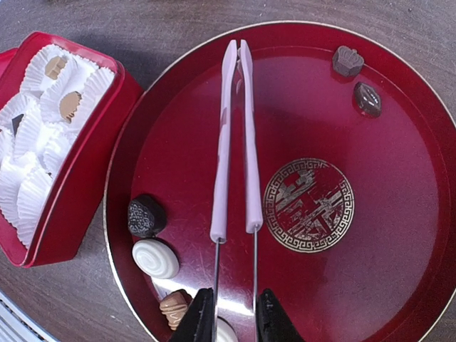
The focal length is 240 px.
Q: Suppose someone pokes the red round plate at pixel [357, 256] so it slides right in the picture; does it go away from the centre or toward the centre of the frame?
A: away from the centre
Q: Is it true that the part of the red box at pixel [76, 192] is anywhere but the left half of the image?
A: no
